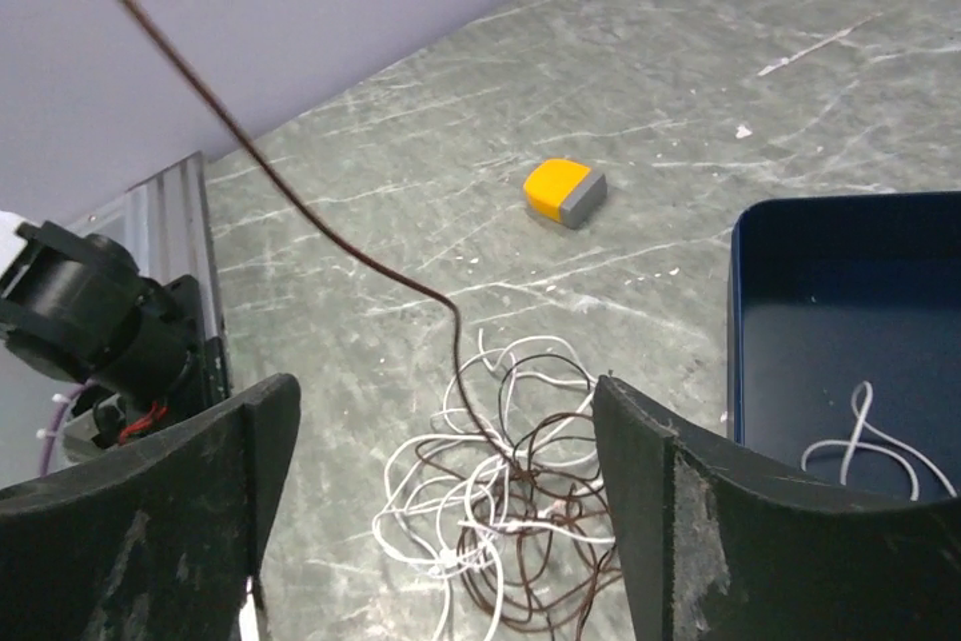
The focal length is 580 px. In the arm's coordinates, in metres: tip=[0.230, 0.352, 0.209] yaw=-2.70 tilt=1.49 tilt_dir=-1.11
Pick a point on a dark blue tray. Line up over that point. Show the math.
Dark blue tray: at (874, 294)
Going straight down, the gripper lands at: (564, 564)
Gap right in the image ≈ 0.194 m
Gap up in the image ≈ 0.133 m
Image right, in the arm's axes = (cos(yaw), sin(yaw)) = (cos(-2.70), sin(-2.70)) = (-0.904, -0.427)
Image up, in the arm's axes = (-sin(yaw), cos(yaw)) = (0.427, -0.904)
Move = gap right × image right + gap up × image up = 0.194 × (-0.904, -0.427) + 0.133 × (0.427, -0.904) = (-0.119, -0.203) m
Goal = tip + move = (0.230, 0.352) + (-0.119, -0.203) = (0.111, 0.149) m
Distance to move = √((-0.119)² + (-0.203)²) = 0.235 m
Already lined up (within 0.02 m)? 0.235 ≥ 0.02, so no
